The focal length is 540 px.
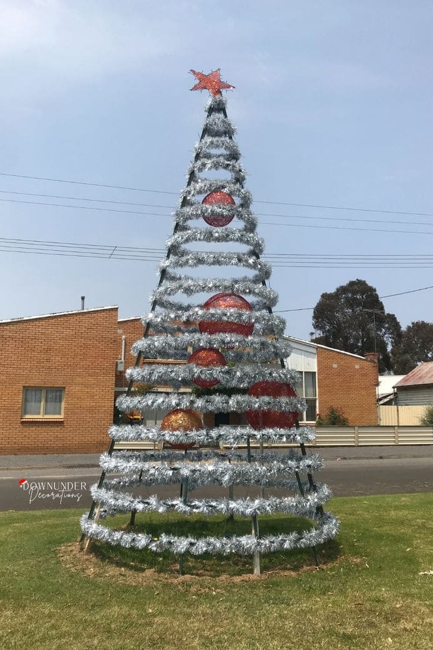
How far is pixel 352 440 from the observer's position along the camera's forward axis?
24.0m

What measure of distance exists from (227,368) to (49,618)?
9.37ft

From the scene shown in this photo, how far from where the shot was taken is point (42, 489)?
490 inches

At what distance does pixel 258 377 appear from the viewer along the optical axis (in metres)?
6.04

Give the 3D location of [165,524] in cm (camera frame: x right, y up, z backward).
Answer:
(-72, -282, -769)

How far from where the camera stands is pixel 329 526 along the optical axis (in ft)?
20.4

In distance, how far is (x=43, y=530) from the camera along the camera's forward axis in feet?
25.2

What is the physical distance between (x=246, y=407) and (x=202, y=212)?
101 inches

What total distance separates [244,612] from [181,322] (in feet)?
12.5

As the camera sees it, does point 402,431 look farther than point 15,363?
Yes

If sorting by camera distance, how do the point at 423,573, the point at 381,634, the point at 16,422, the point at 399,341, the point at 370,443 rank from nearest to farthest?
1. the point at 381,634
2. the point at 423,573
3. the point at 16,422
4. the point at 370,443
5. the point at 399,341

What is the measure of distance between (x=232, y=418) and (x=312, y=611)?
2078 cm

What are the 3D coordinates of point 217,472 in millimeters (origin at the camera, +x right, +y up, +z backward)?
(6, -1531, -5631)

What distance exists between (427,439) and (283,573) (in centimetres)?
2175

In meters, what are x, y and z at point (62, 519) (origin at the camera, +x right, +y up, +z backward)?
(-2.45, -3.09, -8.64)

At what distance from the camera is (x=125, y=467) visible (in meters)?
6.08

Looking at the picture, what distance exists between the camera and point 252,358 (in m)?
6.81

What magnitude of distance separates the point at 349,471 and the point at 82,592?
41.1 feet

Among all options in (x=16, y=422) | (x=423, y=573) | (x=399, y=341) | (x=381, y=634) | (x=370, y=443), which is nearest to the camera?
(x=381, y=634)

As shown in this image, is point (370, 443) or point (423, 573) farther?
point (370, 443)

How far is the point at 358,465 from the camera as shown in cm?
1832

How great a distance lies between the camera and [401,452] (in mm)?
22301

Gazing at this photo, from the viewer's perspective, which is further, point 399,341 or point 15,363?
point 399,341
